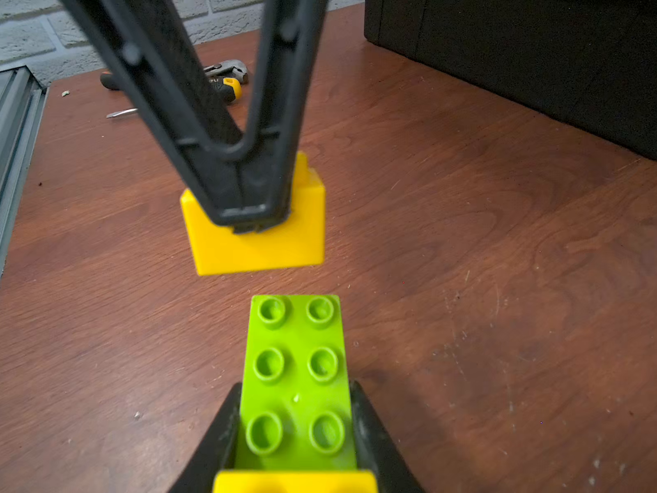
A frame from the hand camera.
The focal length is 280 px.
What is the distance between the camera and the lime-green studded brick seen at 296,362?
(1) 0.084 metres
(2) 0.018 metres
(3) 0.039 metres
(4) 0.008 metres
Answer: 1
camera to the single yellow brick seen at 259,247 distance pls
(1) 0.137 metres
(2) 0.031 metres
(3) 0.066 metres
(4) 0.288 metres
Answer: 3
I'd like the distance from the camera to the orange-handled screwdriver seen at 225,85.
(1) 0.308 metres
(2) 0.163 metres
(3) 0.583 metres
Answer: 1
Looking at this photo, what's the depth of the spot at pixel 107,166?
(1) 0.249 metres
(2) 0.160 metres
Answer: 1
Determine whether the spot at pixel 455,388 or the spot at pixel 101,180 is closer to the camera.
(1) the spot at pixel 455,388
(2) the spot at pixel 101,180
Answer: 1
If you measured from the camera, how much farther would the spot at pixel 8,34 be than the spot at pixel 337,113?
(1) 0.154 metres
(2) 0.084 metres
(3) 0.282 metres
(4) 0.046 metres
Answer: 2
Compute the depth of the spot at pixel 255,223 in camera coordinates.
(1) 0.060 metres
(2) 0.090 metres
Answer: 1
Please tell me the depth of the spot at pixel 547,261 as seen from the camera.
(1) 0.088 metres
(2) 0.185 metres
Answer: 2
